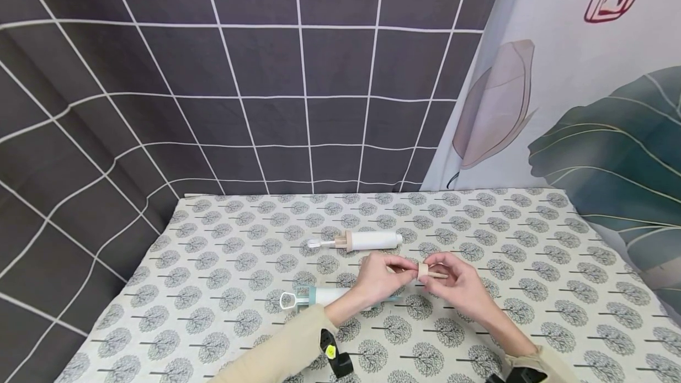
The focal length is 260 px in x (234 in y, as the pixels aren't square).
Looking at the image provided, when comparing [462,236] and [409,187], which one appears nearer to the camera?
[462,236]

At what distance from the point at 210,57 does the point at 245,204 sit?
381 mm

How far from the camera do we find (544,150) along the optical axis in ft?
2.033

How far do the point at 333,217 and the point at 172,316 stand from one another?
38.5 cm

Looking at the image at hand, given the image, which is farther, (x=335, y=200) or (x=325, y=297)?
(x=335, y=200)

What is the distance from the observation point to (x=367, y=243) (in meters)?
0.552

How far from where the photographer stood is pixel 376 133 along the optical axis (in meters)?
0.585

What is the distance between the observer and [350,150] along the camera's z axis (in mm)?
620

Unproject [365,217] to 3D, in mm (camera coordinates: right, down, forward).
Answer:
(63, 72, 649)

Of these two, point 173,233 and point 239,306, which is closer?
point 239,306

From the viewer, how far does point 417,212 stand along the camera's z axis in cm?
65.7

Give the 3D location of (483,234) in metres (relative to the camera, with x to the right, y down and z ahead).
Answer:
(0.330, 0.111, 0.597)

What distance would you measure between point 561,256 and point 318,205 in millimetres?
554

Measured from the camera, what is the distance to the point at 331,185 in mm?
702

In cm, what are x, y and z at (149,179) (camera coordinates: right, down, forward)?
(-45.1, -3.1, 61.1)

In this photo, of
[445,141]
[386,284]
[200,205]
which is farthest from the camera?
[200,205]

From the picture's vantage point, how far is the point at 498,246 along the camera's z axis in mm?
570

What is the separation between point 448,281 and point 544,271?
24.2cm

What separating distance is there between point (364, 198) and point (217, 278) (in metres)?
0.401

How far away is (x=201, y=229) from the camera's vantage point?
62.4 cm

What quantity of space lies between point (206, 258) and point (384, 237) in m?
0.391

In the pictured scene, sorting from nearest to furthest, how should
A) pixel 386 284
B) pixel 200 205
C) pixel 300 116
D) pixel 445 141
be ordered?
1. pixel 386 284
2. pixel 300 116
3. pixel 445 141
4. pixel 200 205

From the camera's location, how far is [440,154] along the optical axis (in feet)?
2.052
